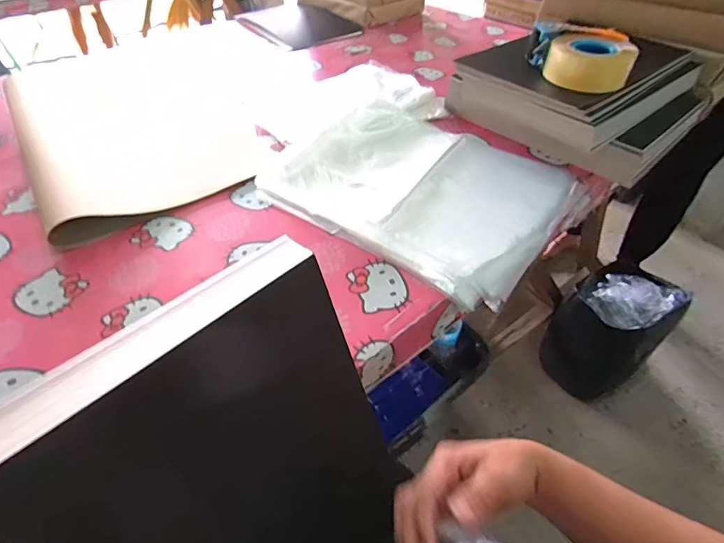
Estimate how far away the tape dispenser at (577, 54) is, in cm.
70.8
